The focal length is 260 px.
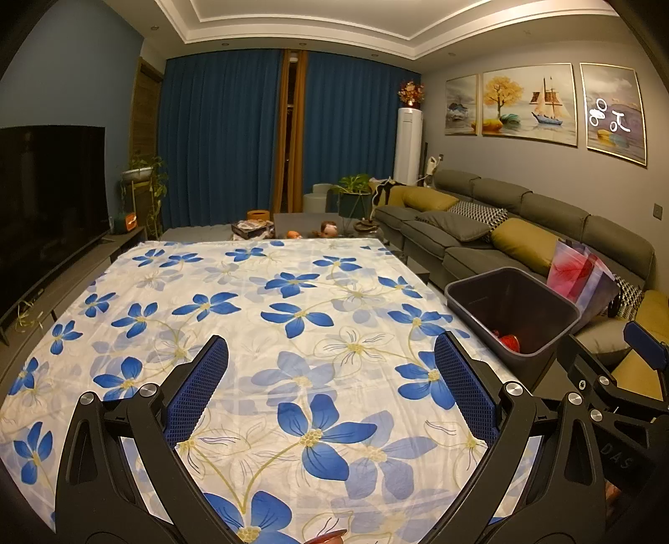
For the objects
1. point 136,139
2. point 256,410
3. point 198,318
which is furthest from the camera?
point 136,139

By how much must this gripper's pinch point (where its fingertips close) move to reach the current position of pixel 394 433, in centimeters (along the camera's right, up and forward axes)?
(6.4, -13.4, 8.2)

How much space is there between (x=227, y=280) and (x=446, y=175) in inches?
114.71

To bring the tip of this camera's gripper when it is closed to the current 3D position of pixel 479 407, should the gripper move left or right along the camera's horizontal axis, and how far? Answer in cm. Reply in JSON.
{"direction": "right", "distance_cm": 4.8}

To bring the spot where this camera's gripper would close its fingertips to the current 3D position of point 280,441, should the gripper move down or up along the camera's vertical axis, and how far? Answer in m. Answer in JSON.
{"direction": "down", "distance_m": 0.133}

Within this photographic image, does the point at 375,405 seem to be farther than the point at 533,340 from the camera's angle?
No

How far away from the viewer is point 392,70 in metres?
2.82

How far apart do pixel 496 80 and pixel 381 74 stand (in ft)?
5.59

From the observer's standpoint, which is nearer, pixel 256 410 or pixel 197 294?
pixel 256 410

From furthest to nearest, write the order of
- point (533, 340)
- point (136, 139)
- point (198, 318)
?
point (136, 139)
point (533, 340)
point (198, 318)

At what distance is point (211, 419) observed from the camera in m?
0.21

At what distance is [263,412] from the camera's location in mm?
229

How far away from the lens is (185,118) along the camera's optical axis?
245.6 centimetres

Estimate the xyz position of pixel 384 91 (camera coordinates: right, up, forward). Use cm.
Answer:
(75.6, 249.1, 294.3)

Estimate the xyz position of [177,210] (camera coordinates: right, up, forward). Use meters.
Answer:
(-2.051, 0.750, 2.896)

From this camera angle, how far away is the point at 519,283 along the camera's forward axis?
0.46 meters

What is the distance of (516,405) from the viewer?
0.05 m

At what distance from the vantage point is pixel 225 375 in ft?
0.88

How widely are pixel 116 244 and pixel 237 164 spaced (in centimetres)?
198.5

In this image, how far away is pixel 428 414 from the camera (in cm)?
23.3

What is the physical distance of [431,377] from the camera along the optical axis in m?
0.28

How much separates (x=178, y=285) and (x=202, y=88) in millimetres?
3280

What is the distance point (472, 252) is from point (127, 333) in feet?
5.92

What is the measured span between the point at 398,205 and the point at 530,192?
1.55 m

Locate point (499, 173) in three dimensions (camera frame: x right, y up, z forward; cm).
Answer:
(170.3, 94.9, 205.3)

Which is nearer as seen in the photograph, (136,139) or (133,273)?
(133,273)

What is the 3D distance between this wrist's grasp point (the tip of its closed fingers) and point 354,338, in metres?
0.24
